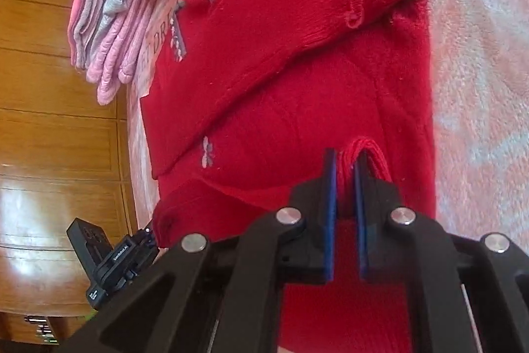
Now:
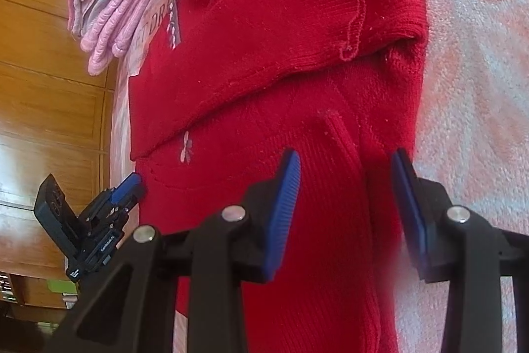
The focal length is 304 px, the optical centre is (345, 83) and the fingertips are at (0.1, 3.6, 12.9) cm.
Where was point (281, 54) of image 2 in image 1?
[289, 36]
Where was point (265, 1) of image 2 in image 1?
out of view
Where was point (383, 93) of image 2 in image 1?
[394, 54]
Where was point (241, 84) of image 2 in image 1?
[254, 74]
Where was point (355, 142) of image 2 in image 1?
[374, 107]
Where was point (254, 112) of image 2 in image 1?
[270, 99]
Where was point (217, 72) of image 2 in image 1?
[228, 69]
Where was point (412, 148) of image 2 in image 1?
[430, 101]
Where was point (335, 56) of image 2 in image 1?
[343, 26]
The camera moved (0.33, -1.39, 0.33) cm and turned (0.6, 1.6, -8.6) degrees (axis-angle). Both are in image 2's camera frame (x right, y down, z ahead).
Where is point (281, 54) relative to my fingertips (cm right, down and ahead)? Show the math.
In image 1: (289, 36)
Lens distortion: small
Corrected for the turn = (289, 36) rotated by (-0.6, -1.6, 8.6) degrees = (288, 31)
Disparity in y = 31 - 54 = -23 px
Pixels from centre = 31 - 83 = -52 px
Depth = (focal length * move down - pixels from centre * move ahead) / disparity = (304 * (-1.39) - (-52) * 0.33) / (-23) = (-422.56 - (-17.16)) / (-23) = -405.4 / (-23) = 17.6 cm
Right of the camera = (x - centre x) * depth / focal length = (281 - 345) * 17.6 / 304 = -3.7 cm
Down from the camera = (y - centre y) * depth / focal length = (54 - 83) * 17.6 / 304 = -1.7 cm
Offset = (right, down, depth) - fingertips = (-3.7, -1.7, 17.6) - (0.1, 3.6, 12.9) = (-3.8, -5.3, 4.7) cm
Between the fingers? no
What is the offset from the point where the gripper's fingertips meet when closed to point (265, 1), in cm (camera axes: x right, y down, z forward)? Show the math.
In image 1: out of view, so can't triangulate
Estimated depth ~ 19.9 cm
Right of the camera ~ -5.5 cm
Down from the camera ~ -5.7 cm
Offset = (right, down, depth) - fingertips = (-5.5, -5.7, 19.9) - (0.1, 3.6, 12.9) = (-5.6, -9.3, 7.0) cm
Between the fingers? no
